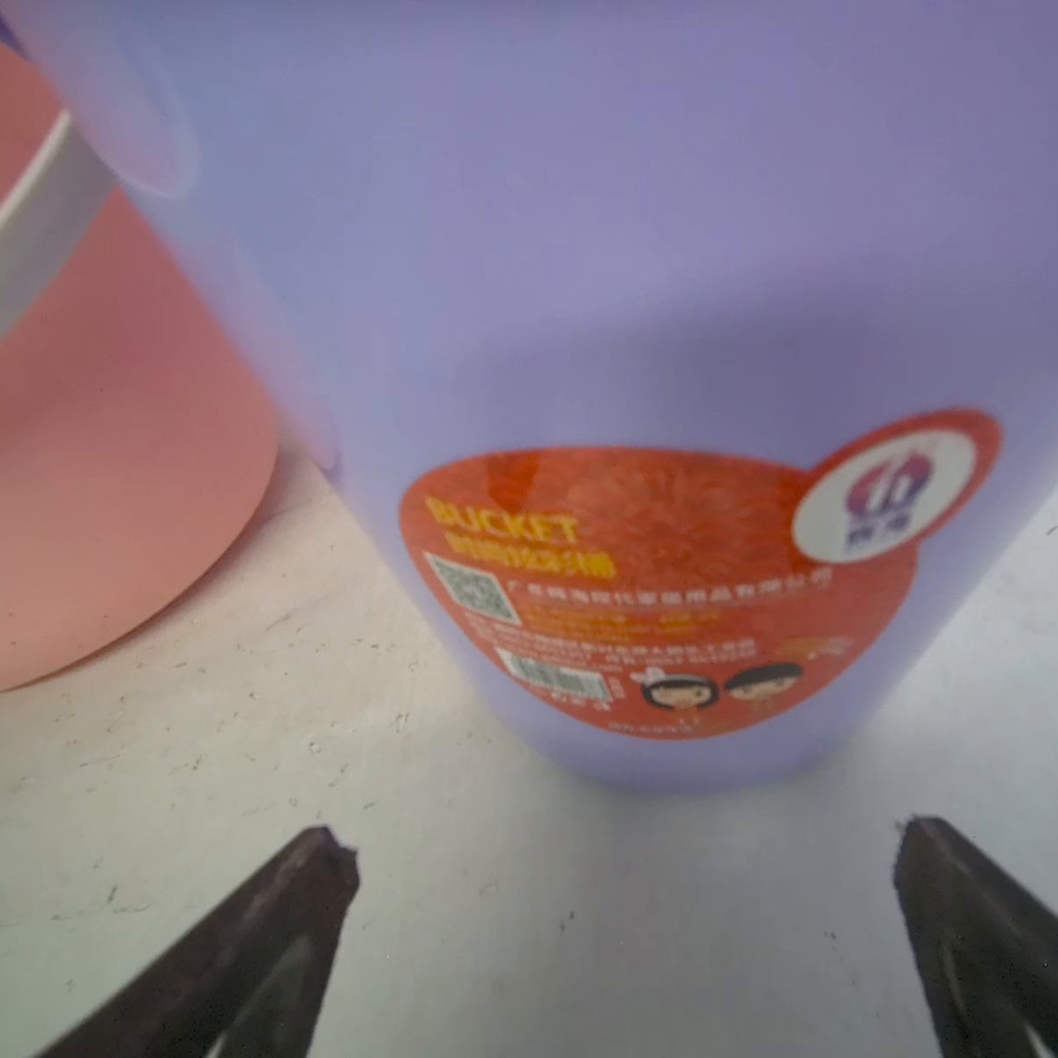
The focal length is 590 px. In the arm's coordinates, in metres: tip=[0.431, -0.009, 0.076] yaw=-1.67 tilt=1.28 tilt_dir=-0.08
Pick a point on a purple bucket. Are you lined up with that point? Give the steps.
Purple bucket: pixel (696, 273)
Going straight down, the gripper lands at: (636, 960)
Offset right in the picture ≈ 0.012 m
Offset up in the picture ≈ 0.014 m
Picture right, in the arm's axes = (cos(yaw), sin(yaw)) = (cos(-1.67), sin(-1.67)) = (-0.099, -0.995)
Picture up, in the arm's axes = (-sin(yaw), cos(yaw)) = (0.995, -0.099)
Move = offset right * picture right + offset up * picture up = 0.012 * (-0.099, -0.995) + 0.014 * (0.995, -0.099) = (0.013, -0.013) m
Goal = tip + move = (0.431, -0.009) + (0.013, -0.013) = (0.444, -0.022) m
Length of the move = sqrt(0.013^2 + (-0.013)^2) = 0.018 m
Lined up (within 0.02 m)? 0.018 < 0.02, so yes
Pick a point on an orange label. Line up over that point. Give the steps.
Orange label: pixel (660, 586)
Going straight down, the gripper lands at: (636, 960)
Offset right in the picture ≈ 0.008 m
Offset up in the picture ≈ 0.017 m
Picture right, in the arm's axes = (cos(yaw), sin(yaw)) = (cos(-1.67), sin(-1.67)) = (-0.099, -0.995)
Picture up, in the arm's axes = (-sin(yaw), cos(yaw)) = (0.995, -0.099)
Move = offset right * picture right + offset up * picture up = 0.008 * (-0.099, -0.995) + 0.017 * (0.995, -0.099) = (0.016, -0.010) m
Goal = tip + move = (0.431, -0.009) + (0.016, -0.010) = (0.447, -0.019) m
Length of the move = sqrt(0.016^2 + (-0.010)^2) = 0.019 m
Lined up already (within 0.02 m)? 0.019 < 0.02, so yes
